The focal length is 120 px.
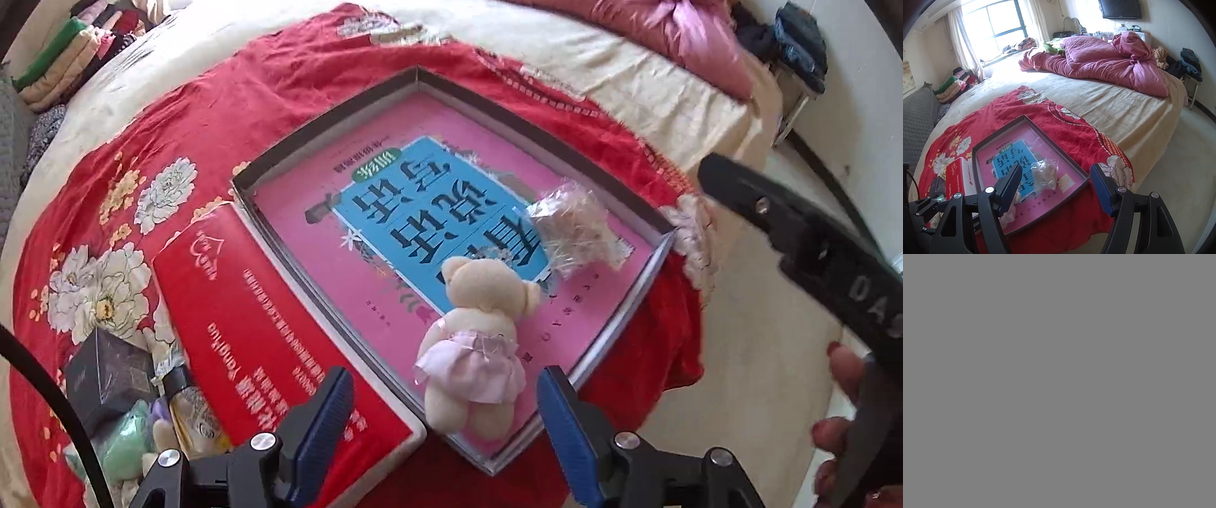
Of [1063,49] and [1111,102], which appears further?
[1063,49]

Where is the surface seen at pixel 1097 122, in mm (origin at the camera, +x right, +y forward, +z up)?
(121, 343, 35)

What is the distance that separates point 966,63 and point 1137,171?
300.9 cm

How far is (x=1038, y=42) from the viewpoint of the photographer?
2290 millimetres

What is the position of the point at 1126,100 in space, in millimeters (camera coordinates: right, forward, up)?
(261, 391, 126)

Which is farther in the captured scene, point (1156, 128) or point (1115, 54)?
point (1115, 54)

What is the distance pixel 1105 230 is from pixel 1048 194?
15.3 centimetres

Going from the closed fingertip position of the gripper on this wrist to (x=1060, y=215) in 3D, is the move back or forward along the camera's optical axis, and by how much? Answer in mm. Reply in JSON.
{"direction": "forward", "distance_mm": 61}

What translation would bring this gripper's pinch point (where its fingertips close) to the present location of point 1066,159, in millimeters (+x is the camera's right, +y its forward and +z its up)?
(20, 133, -19)

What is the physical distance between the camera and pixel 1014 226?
0.586ft

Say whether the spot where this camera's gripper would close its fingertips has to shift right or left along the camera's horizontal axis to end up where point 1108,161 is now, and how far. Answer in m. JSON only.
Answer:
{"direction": "right", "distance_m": 0.109}

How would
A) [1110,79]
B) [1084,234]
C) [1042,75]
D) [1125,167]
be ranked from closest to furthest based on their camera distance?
[1084,234]
[1125,167]
[1110,79]
[1042,75]

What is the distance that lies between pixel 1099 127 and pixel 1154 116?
207mm

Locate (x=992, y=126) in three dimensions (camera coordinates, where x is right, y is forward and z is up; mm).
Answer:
(-272, 457, 33)

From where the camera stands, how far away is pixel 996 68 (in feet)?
7.45

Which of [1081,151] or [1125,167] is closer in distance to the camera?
[1125,167]

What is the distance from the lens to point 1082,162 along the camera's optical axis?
10.02 inches

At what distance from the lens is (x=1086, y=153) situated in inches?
10.90

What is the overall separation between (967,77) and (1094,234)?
9.008 feet

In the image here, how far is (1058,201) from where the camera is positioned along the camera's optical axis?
0.21 meters

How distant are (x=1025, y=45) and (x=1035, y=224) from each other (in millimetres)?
3242

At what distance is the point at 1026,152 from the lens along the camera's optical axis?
316 mm

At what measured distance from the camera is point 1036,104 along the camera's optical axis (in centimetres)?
44.8

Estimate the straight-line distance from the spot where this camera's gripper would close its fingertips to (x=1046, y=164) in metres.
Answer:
0.11

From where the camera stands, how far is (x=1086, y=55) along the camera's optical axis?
60.0 centimetres

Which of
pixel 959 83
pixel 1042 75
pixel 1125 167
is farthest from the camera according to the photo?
pixel 959 83

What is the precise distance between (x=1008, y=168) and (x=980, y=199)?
0.24 meters
